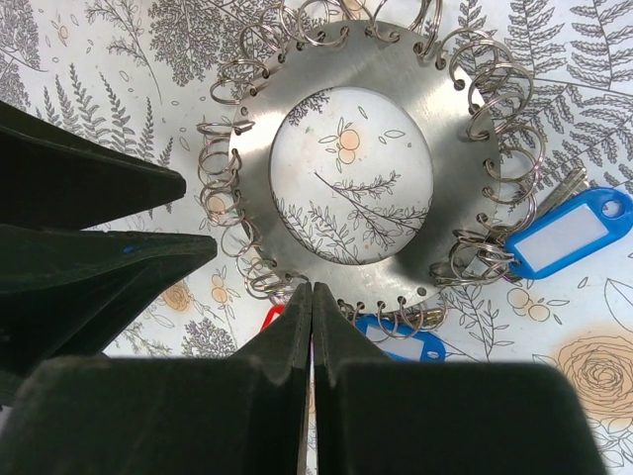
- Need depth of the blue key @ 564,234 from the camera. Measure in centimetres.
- 15.4 cm.
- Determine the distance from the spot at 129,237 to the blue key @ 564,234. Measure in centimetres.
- 16.3 cm.
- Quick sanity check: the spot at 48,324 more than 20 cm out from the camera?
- No.
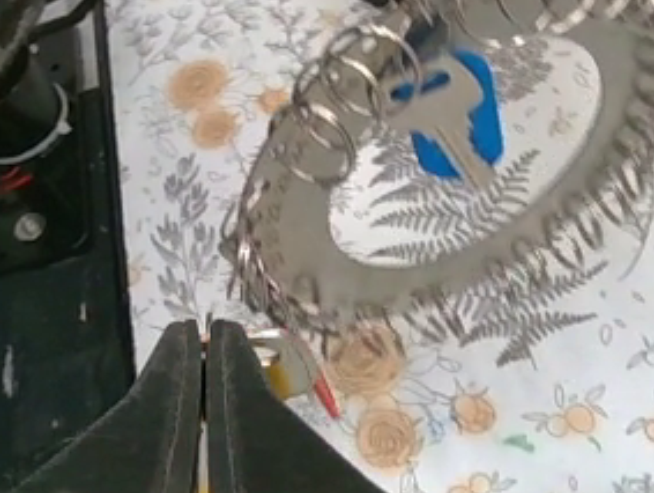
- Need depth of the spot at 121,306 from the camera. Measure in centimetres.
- 48.6 cm.
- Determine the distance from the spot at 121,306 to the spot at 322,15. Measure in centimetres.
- 22.1 cm.
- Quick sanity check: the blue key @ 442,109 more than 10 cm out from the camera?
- Yes.
